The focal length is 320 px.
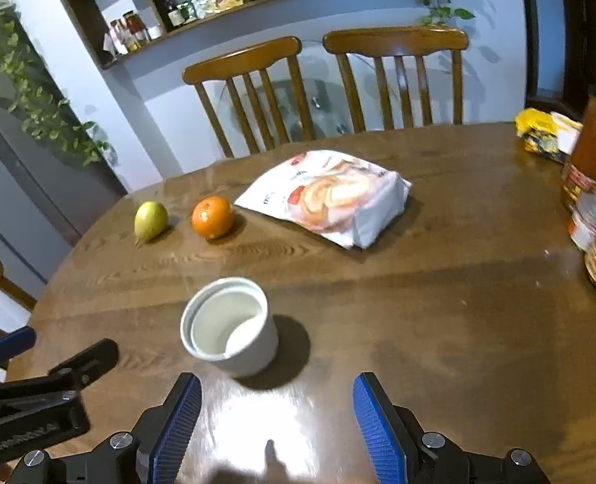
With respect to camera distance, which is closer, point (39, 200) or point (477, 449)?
point (477, 449)

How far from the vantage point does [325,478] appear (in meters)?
0.202

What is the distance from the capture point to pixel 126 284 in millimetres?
435

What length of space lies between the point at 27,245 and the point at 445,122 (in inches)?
77.54

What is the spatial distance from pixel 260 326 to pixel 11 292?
721mm

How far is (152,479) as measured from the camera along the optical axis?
57 millimetres

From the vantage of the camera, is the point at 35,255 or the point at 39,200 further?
the point at 35,255

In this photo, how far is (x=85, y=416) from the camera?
0.317 feet

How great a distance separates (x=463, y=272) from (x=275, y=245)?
230 millimetres

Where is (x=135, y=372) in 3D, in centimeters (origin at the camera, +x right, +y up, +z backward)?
(-19.3, -14.9, -31.7)

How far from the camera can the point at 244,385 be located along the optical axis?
0.279 metres

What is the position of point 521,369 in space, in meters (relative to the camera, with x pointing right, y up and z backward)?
(0.208, -0.105, -0.220)

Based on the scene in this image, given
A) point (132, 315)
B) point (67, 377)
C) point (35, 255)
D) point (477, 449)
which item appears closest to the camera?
point (67, 377)

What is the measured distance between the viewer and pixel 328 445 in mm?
222

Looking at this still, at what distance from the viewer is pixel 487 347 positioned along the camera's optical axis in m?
0.246

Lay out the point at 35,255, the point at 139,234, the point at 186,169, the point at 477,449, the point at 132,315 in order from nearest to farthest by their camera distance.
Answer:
1. the point at 477,449
2. the point at 132,315
3. the point at 139,234
4. the point at 35,255
5. the point at 186,169

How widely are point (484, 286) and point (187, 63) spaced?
1.360m

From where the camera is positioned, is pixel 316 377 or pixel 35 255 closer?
pixel 316 377

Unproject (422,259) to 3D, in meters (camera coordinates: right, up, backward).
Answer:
(0.138, -0.016, -0.335)

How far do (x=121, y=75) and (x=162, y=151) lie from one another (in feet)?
1.468

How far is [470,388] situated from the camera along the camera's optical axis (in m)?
0.225

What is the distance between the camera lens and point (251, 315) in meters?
0.314

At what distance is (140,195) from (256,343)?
20.71 inches
